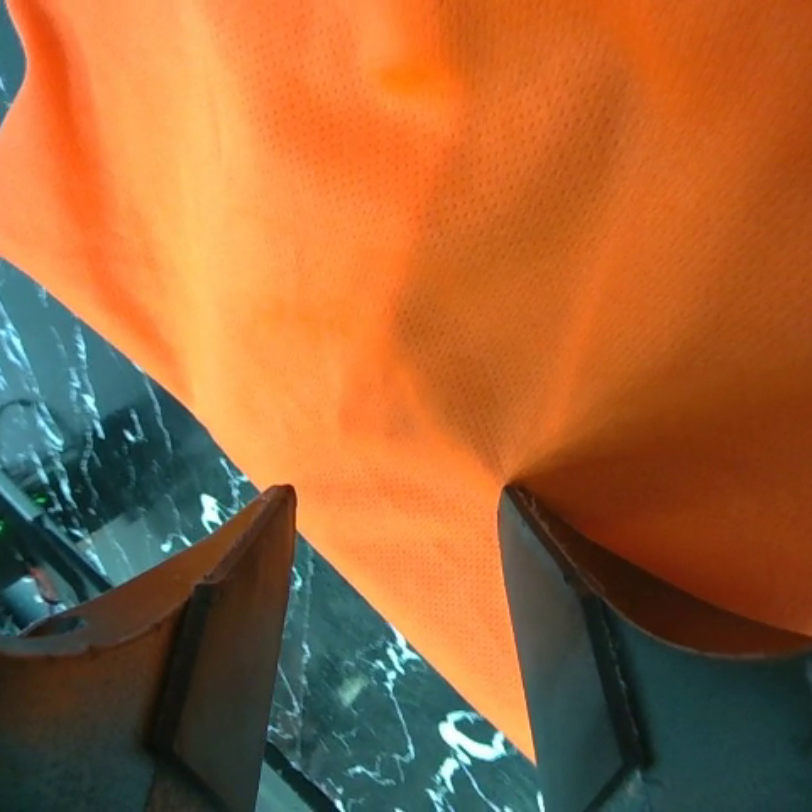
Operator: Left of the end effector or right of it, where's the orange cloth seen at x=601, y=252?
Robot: Right, judging by the image.
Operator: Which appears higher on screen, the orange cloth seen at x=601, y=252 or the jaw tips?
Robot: The orange cloth seen at x=601, y=252 is higher in the photo.
